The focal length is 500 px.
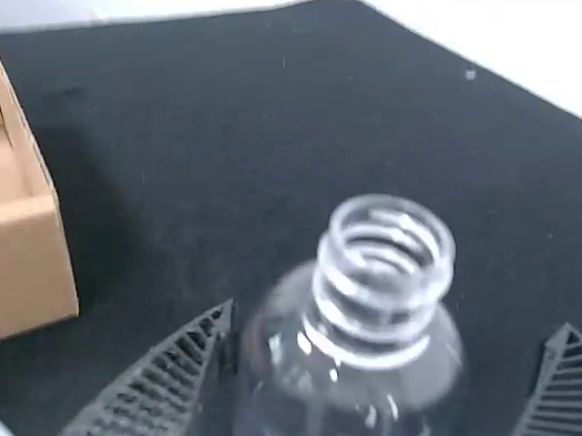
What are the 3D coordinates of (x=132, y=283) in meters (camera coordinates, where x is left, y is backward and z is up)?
(0.062, -0.196, -0.026)

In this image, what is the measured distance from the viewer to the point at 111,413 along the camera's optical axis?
0.089 metres

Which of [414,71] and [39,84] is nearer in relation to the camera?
[39,84]

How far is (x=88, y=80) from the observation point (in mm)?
299

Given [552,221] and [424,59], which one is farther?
[424,59]

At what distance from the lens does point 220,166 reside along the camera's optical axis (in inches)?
10.01

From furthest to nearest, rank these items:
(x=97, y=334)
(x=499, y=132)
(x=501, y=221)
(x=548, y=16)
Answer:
(x=548, y=16) → (x=499, y=132) → (x=501, y=221) → (x=97, y=334)

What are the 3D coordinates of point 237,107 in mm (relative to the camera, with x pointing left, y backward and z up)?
(31, -298, 65)

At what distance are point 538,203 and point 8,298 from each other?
0.805 ft

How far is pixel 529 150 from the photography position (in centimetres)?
30.3

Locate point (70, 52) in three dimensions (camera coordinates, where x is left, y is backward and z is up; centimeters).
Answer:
(13.9, -32.0, 10.4)

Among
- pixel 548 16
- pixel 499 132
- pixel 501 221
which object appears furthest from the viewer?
pixel 548 16

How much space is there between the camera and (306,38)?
1.245 feet

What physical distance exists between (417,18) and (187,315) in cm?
40.1

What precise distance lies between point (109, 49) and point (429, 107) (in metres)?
0.209

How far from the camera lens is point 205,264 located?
0.207m

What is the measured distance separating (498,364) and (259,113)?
0.183 metres

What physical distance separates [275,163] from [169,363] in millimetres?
172

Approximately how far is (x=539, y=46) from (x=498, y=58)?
0.035 meters

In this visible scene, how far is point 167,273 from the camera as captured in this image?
201 mm

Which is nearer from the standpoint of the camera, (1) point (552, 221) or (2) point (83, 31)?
(1) point (552, 221)

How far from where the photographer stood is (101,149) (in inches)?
9.97

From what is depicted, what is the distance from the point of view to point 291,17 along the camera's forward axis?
40.5 centimetres
